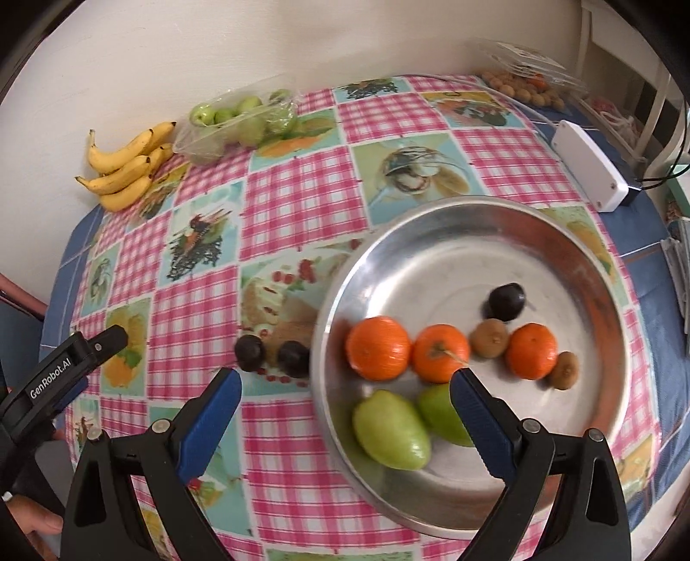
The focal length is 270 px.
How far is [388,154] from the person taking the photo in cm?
24.9

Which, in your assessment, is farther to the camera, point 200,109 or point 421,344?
point 200,109

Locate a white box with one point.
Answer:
(591, 166)

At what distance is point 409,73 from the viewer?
318 mm

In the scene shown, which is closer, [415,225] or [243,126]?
[415,225]

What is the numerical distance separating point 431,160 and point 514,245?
12.3 centimetres

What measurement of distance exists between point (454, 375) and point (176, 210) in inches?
14.46

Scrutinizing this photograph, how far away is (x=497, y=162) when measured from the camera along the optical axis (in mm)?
221

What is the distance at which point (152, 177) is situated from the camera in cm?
36.2

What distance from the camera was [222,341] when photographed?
0.21 metres

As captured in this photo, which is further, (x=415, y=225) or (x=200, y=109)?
(x=200, y=109)

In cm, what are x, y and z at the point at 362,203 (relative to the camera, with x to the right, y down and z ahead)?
(1.7, -8.5, 23.2)

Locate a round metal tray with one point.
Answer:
(573,258)

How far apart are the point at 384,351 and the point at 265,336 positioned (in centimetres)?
10.2

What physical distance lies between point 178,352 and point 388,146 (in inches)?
11.98

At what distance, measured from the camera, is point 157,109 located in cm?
29.8

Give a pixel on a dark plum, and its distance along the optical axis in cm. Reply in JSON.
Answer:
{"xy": [506, 301], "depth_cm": 15.1}

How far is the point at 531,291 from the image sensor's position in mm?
170

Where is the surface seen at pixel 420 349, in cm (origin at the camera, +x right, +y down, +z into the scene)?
(4.5, 3.1, 14.8)

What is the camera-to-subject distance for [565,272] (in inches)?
6.19
